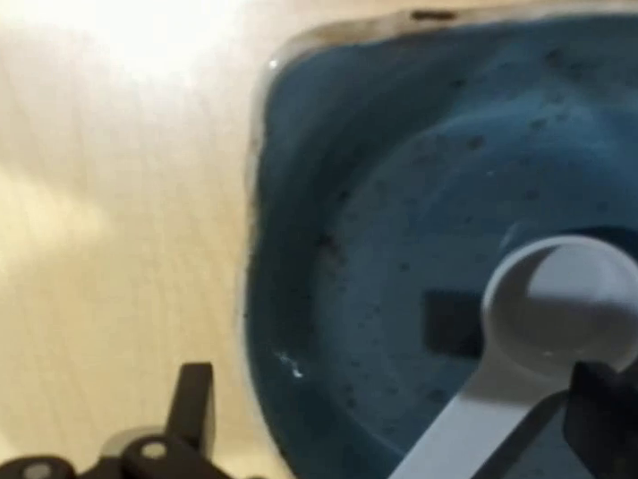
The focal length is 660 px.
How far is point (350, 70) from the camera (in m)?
0.16
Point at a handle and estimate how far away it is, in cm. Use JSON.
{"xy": [484, 413], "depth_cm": 19.3}
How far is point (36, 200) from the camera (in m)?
0.26
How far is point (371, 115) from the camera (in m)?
0.18
